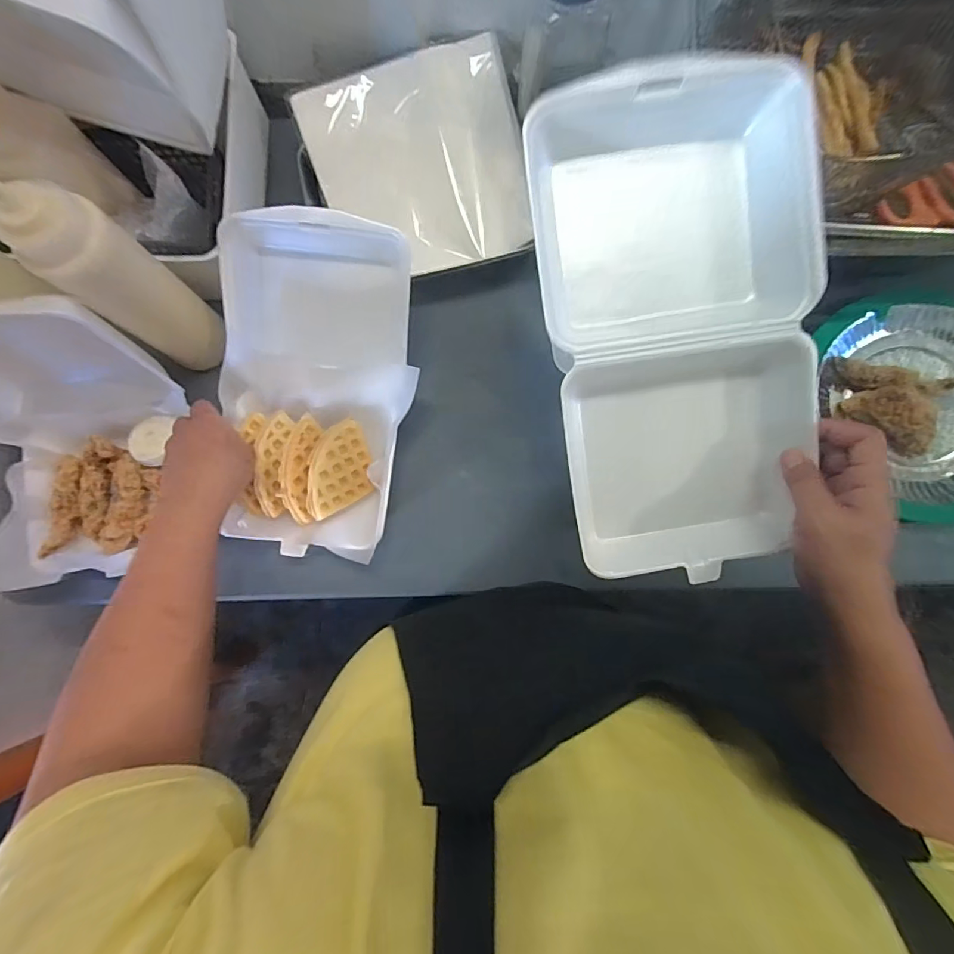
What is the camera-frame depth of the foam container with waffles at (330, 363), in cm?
49.1
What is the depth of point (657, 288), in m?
0.320
